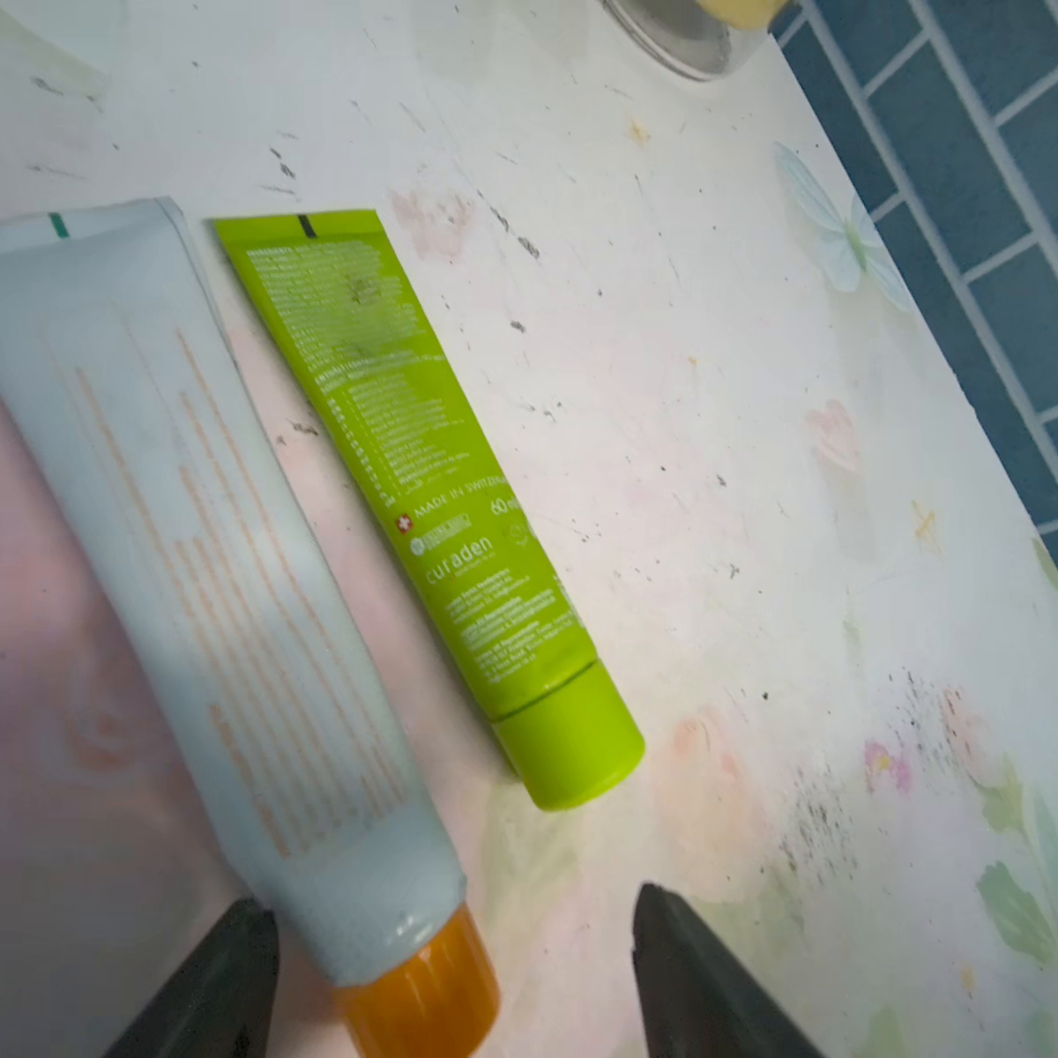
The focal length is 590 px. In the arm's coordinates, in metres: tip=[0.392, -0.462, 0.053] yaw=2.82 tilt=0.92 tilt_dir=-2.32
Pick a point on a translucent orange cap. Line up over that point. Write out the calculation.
Translucent orange cap: at (420, 988)
Spot straight below the gripper: (427, 877)
Offset right in the image: about -0.002 m
Offset up in the image: about -0.015 m
Image right, in the arm's axes = (cos(yaw), sin(yaw)) = (cos(2.82), sin(2.82)) = (-0.949, 0.316)
Image up, in the arm's axes = (-sin(yaw), cos(yaw)) = (-0.316, -0.949)
Move = offset right * image right + offset up * image up = -0.002 * (-0.949, 0.316) + (-0.015) * (-0.316, -0.949) = (0.007, 0.014) m
Goal = tip + move = (0.392, -0.462) + (0.007, 0.014) = (0.399, -0.448) m
Length of the move = sqrt(0.007^2 + 0.014^2) = 0.016 m
Lined up to begin with (within 0.02 m)? 0.016 < 0.02, so yes
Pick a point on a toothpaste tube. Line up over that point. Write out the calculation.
Toothpaste tube: at (212, 569)
Spot straight below the gripper: (427, 877)
Offset right in the image: about -0.041 m
Offset up in the image: about 0.051 m
Image right, in the arm's axes = (cos(yaw), sin(yaw)) = (cos(2.82), sin(2.82)) = (-0.949, 0.316)
Image up, in the arm's axes = (-sin(yaw), cos(yaw)) = (-0.316, -0.949)
Move = offset right * image right + offset up * image up = -0.041 * (-0.949, 0.316) + 0.051 * (-0.316, -0.949) = (0.023, -0.061) m
Goal = tip + move = (0.392, -0.462) + (0.023, -0.061) = (0.415, -0.523) m
Length of the move = sqrt(0.023^2 + (-0.061)^2) = 0.065 m
Lined up to begin with (within 0.02 m)? 0.065 >= 0.02, so no
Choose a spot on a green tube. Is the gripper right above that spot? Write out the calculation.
Green tube: at (425, 513)
Spot straight below the gripper: (427, 877)
Offset right in the image: about 0.003 m
Offset up in the image: about 0.068 m
Image right, in the arm's axes = (cos(yaw), sin(yaw)) = (cos(2.82), sin(2.82)) = (-0.949, 0.316)
Image up, in the arm's axes = (-sin(yaw), cos(yaw)) = (-0.316, -0.949)
Move = offset right * image right + offset up * image up = 0.003 * (-0.949, 0.316) + 0.068 * (-0.316, -0.949) = (-0.024, -0.064) m
Goal = tip + move = (0.392, -0.462) + (-0.024, -0.064) = (0.368, -0.526) m
Length of the move = sqrt((-0.024)^2 + (-0.064)^2) = 0.068 m
Lined up (within 0.02 m)? 0.068 >= 0.02, so no
